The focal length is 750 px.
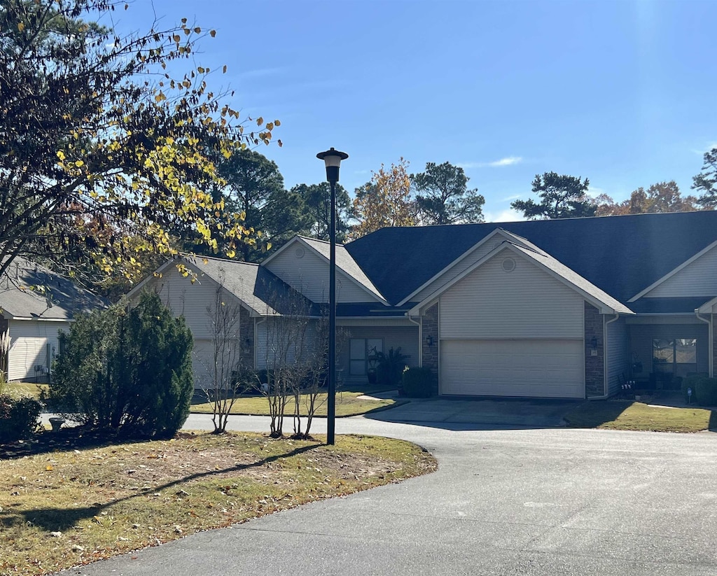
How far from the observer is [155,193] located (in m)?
9.95

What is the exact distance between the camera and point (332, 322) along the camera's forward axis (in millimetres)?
14125

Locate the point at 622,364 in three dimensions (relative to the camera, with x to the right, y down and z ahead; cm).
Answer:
(953, 279, 2722)

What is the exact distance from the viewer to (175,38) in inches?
389

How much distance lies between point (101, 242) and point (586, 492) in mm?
7590

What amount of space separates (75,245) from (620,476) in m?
8.91

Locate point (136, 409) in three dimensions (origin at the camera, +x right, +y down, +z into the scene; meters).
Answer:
(-4.36, 2.37, 14.76)

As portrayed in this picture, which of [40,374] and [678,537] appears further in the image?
[40,374]

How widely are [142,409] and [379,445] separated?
4.73 metres

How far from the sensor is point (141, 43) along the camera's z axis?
33.5 ft

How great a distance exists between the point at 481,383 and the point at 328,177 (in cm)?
1389

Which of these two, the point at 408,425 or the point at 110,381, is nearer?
the point at 110,381

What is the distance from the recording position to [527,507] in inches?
369

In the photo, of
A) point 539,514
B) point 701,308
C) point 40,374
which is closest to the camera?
point 539,514

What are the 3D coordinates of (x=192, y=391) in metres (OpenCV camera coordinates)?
(-3.38, 2.11, 15.31)

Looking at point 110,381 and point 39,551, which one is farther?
point 110,381

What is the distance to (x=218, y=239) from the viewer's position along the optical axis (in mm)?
12367

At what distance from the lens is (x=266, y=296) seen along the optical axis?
31.0m

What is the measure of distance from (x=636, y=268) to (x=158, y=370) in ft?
71.7

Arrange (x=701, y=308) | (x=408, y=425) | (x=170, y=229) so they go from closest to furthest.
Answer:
1. (x=170, y=229)
2. (x=408, y=425)
3. (x=701, y=308)

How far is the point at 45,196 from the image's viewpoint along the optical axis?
1004 centimetres

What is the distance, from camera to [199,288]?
30.1 meters

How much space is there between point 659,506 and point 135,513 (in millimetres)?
6394
